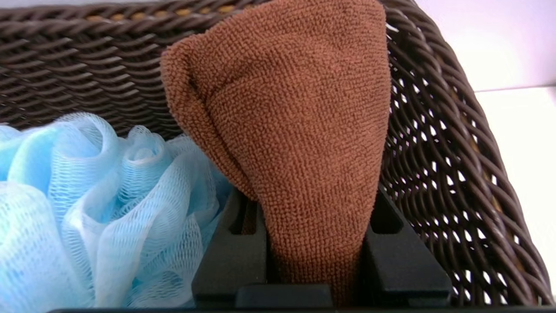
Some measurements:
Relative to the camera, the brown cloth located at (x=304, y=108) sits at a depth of 6.9 centimeters.
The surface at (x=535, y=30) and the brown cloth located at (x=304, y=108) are 22.9 centimeters apart.
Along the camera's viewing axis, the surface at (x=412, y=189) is 14.6 centimeters out.
